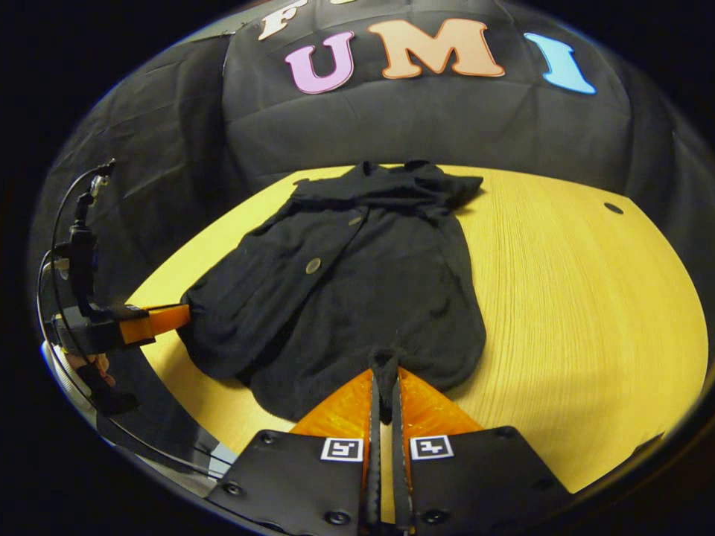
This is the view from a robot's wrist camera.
Query: Is the spot at (530, 225) less than 41 cm away from where the picture was taken?
Result: yes
Query: Do you see a yellow wooden table anywhere?
Result: yes
Query: What is the distance between the black buttoned garment at pixel (355, 298) and the spot at (486, 344), measured point to point?
Result: 12.9 cm
